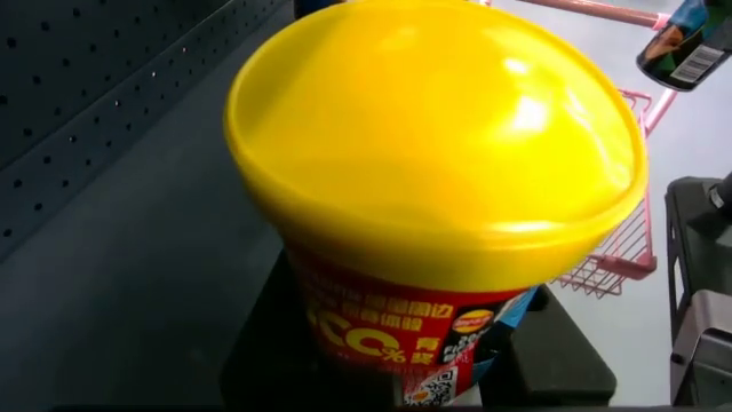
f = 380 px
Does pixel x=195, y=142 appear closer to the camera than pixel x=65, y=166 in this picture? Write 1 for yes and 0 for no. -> 0
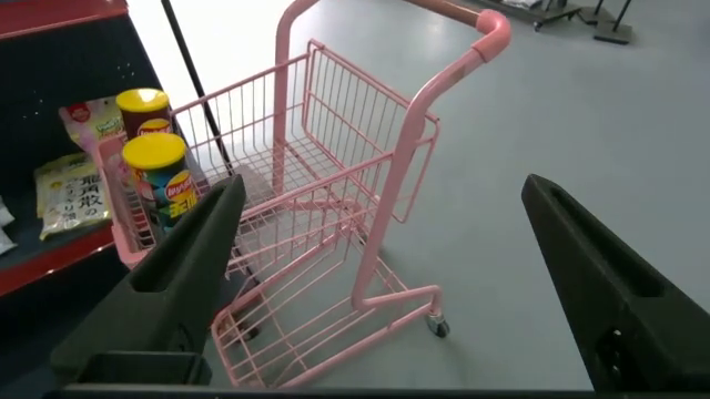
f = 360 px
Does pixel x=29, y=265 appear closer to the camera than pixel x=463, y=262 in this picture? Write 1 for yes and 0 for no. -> 1
